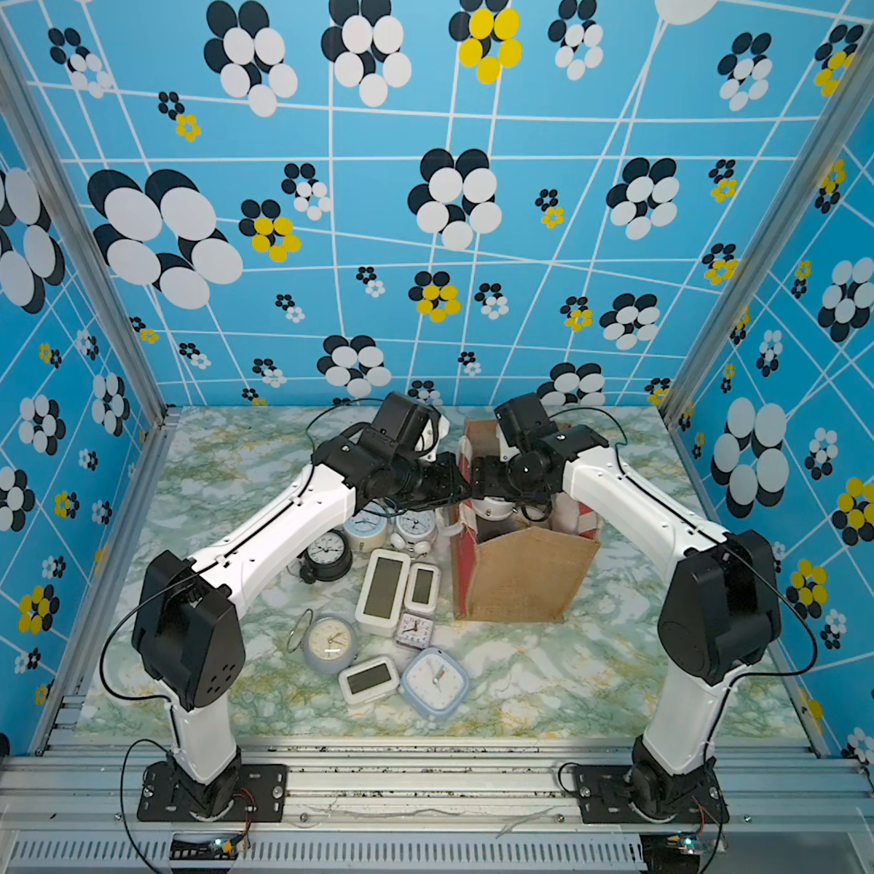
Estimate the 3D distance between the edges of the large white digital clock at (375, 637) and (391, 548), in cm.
15.1
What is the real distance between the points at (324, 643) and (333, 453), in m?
0.388
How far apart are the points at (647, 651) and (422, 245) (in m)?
0.794
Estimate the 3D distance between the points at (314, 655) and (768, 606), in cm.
60.1
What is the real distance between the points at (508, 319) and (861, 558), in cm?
68.9
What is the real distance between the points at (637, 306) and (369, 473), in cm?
77.3
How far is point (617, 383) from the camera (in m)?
1.215
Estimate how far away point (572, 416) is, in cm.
122.5
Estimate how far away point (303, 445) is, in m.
1.168
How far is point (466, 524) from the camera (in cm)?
77.2
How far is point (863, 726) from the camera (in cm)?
78.0
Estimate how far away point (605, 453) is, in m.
0.631
